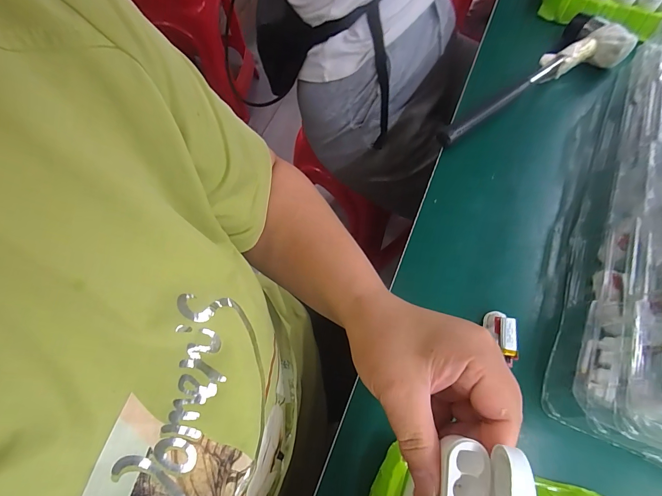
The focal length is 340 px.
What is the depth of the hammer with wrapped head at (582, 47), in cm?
40.7
